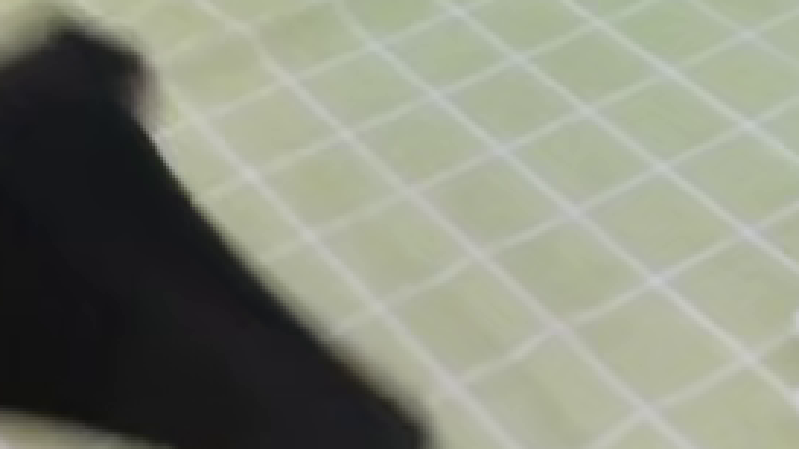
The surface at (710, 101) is 0.0 centimetres above the table.
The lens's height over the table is 36.4 centimetres.
